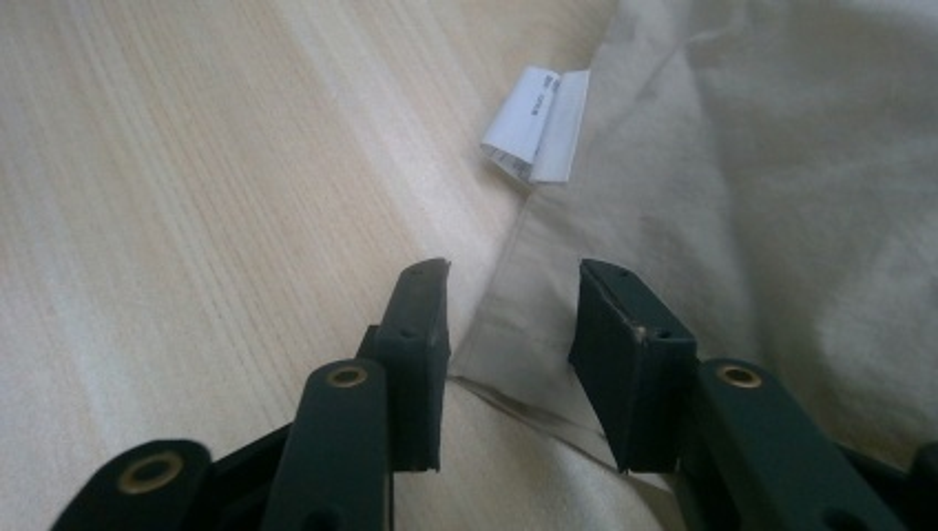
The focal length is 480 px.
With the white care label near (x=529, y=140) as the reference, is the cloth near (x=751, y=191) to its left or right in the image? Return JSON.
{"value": "right"}
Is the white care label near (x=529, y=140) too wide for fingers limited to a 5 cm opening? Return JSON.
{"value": false}
